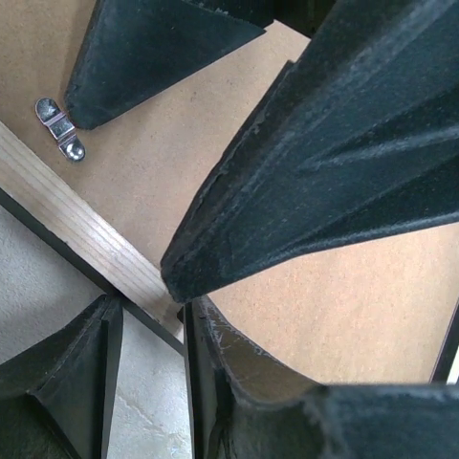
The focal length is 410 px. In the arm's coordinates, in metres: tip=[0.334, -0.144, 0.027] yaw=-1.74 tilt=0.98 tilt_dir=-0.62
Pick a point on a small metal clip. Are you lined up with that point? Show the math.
Small metal clip: at (52, 117)
Spot straight below the gripper: (153, 303)
Error right in the image: about -0.037 m
Error up in the image: about 0.062 m
Image right, in the arm's axes = (cos(yaw), sin(yaw)) = (cos(-1.74), sin(-1.74)) = (-0.168, -0.986)
Image up, in the arm's axes = (-sin(yaw), cos(yaw)) = (0.986, -0.168)
Move = error right * image right + error up * image up = -0.037 * (-0.168, -0.986) + 0.062 * (0.986, -0.168) = (0.067, 0.026) m
Goal = tip + move = (0.334, -0.144) + (0.067, 0.026) = (0.401, -0.118) m
Length of the move = sqrt(0.067^2 + 0.026^2) = 0.072 m
Lined up (within 0.02 m)? 0.072 >= 0.02, so no
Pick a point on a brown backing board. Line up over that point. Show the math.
Brown backing board: at (347, 310)
Spot straight below the gripper: (153, 303)
Error right in the image: about 0.135 m
Error up in the image: about -0.018 m
Image right, in the arm's axes = (cos(yaw), sin(yaw)) = (cos(-1.74), sin(-1.74)) = (-0.168, -0.986)
Image up, in the arm's axes = (-sin(yaw), cos(yaw)) = (0.986, -0.168)
Move = error right * image right + error up * image up = 0.135 * (-0.168, -0.986) + (-0.018) * (0.986, -0.168) = (-0.040, -0.130) m
Goal = tip + move = (0.334, -0.144) + (-0.040, -0.130) = (0.294, -0.274) m
Length of the move = sqrt((-0.040)^2 + (-0.130)^2) = 0.136 m
Lined up before moving (within 0.02 m)? 0.136 >= 0.02, so no
